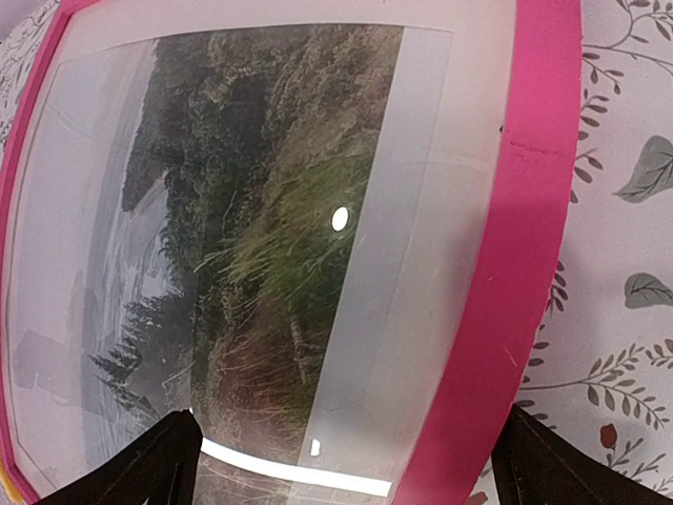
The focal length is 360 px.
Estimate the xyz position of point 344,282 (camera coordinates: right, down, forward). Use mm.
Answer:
(2, 10, 108)

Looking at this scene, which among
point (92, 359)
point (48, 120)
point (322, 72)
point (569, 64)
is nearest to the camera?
point (569, 64)

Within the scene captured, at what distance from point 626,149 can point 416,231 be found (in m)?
0.076

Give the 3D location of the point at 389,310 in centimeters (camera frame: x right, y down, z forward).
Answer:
(1.5, 1.8, 10.3)

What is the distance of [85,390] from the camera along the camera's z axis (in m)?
0.151

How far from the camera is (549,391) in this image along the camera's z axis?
0.300ft

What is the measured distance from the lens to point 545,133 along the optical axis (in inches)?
3.30

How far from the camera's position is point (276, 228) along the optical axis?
4.55 inches

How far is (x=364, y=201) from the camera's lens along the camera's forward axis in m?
0.107

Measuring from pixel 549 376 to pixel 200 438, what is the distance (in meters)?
0.111

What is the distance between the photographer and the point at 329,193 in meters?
0.110

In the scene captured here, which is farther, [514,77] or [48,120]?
[48,120]

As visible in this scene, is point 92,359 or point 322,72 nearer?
point 322,72

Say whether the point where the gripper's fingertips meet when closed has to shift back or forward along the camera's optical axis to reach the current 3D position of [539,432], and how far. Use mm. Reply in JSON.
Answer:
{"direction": "back", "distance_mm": 23}

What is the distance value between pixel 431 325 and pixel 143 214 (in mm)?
121

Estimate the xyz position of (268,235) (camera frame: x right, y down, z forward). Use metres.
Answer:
(-0.023, -0.005, 0.116)

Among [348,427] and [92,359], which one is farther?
[92,359]

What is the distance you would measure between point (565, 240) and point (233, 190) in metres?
0.110

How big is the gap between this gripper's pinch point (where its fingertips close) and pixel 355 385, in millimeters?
17

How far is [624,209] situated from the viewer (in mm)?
86

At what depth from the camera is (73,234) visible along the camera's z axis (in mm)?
158

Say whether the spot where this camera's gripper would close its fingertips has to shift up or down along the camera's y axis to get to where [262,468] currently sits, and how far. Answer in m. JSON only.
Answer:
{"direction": "down", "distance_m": 0.028}

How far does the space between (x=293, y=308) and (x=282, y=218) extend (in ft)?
0.096

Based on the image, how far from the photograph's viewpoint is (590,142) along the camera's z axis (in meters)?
0.090

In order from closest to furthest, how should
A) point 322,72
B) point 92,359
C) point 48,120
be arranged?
point 322,72 → point 92,359 → point 48,120

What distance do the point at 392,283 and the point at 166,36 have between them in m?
0.157

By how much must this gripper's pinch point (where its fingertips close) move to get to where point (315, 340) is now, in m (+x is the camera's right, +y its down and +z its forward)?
(-0.008, -0.024, 0.016)
